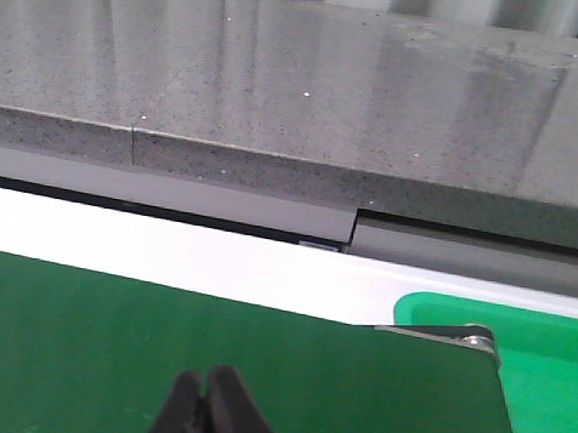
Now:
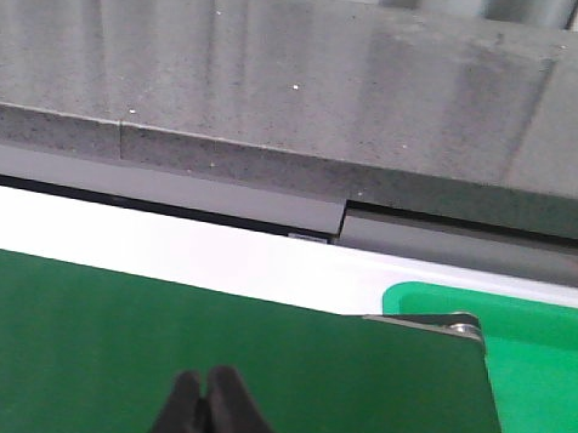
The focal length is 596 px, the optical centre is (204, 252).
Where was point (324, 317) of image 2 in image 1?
[335, 326]
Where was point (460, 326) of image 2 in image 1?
[473, 338]
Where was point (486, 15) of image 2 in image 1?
[496, 23]
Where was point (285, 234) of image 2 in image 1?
[296, 242]
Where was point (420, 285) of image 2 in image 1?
[433, 296]
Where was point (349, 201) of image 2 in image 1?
[360, 210]
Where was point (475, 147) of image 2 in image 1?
[487, 156]
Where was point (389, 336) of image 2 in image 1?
[399, 347]
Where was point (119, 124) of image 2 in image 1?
[131, 130]
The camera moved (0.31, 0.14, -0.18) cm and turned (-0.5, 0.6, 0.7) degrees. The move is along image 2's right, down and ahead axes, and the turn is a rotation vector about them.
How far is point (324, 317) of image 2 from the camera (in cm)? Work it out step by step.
In image 1: (335, 326)
Lens distortion: small
Without the rotation = (335, 326) rotated by (0.5, -0.6, -0.7) degrees = (329, 319)
Parallax in x = 329 − 324 = 5 px, too small to triangulate
Depth by eye ≈ 39.2 cm
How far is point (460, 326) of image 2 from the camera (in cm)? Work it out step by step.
In image 1: (473, 338)
Lens distortion: small
Without the rotation = (473, 338) rotated by (0.5, -0.6, -0.7) degrees = (466, 329)
Parallax in x = 466 − 460 = 6 px, too small to triangulate
Depth by eye ≈ 39.6 cm
